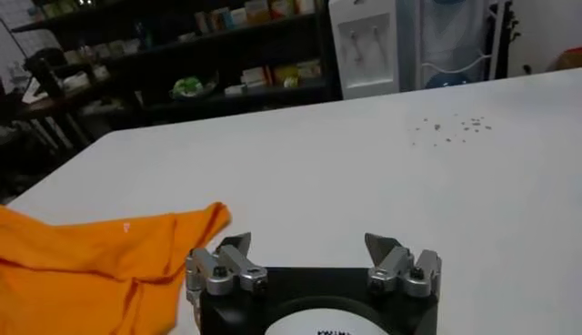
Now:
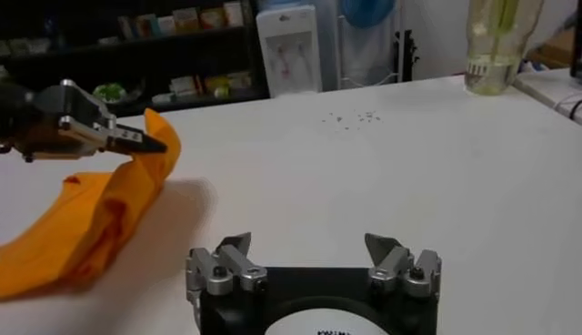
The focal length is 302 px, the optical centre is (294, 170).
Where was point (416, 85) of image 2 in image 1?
[535, 79]
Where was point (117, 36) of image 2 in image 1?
[194, 32]
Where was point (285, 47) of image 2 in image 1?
[359, 33]
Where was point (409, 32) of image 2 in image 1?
[509, 3]
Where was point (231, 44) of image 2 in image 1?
[301, 32]
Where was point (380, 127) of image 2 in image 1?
[492, 140]
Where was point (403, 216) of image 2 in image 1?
[542, 275]
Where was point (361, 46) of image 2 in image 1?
[445, 25]
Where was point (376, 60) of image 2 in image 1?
[464, 40]
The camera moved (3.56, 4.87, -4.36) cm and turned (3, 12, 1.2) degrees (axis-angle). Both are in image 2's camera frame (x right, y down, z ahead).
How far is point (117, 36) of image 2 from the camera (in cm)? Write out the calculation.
In image 1: (194, 32)
Lens distortion: small
Without the rotation = (194, 32) rotated by (-3, -12, -1.2) degrees = (118, 41)
Shift in y = 41 - 36 = 5 px, too small to triangulate
Depth ≈ 186.0 cm
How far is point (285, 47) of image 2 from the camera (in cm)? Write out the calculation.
In image 1: (359, 33)
Lens distortion: small
Without the rotation = (359, 33) rotated by (-3, -12, -1.2) degrees = (291, 54)
Shift in y = 54 - 47 = 7 px, too small to triangulate
Depth ≈ 152.8 cm
